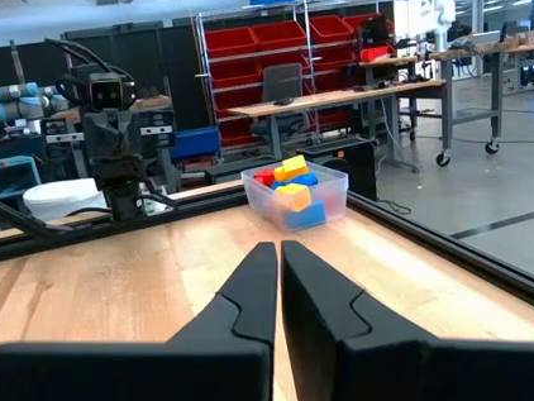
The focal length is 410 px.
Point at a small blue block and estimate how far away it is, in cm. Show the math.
Pixel: (305, 218)
Edge pixels: (284, 223), (324, 210)
Apparent size = sqrt((324 - 284)^2 + (223 - 210)^2) = 42 px
Real size ≈ 6.6 cm
Distance = focal length * real size / apparent size = 410 * 6.6 / 42 = 64.4 cm
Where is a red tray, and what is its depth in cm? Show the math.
Pixel: (330, 30)
Edge pixels: (310, 29), (352, 29)
Apparent size = 352 - 310 = 42 px
Real size ≈ 44.2 cm
Distance = focal length * real size / apparent size = 410 * 44.2 / 42 = 431.5 cm
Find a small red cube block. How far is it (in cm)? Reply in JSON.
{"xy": [263, 176], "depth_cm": 72.9}
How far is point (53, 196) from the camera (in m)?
2.12
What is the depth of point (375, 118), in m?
3.92
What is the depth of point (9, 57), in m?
3.79
